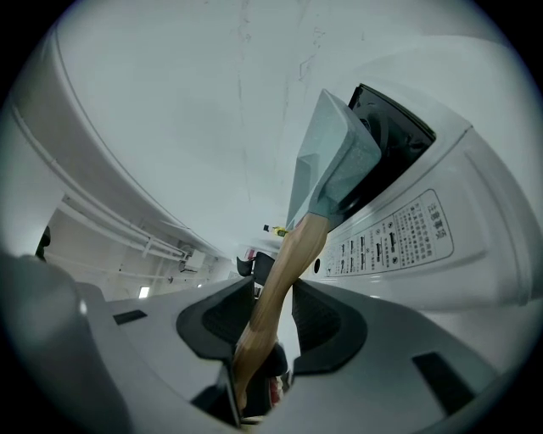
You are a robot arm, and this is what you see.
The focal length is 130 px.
Input: Check which of point 170,233 and point 354,199 is farther from the camera.
Output: point 170,233
Input: Depth estimate for point 204,206, please. Roughly is fine.
Output: 33in
Input: Where along the depth axis is point 279,213, counting from the camera? Roughly is fine.
Output: 27in
Input: Find the distance between point 179,183 and the camera. Roughly is fine.
Output: 25in
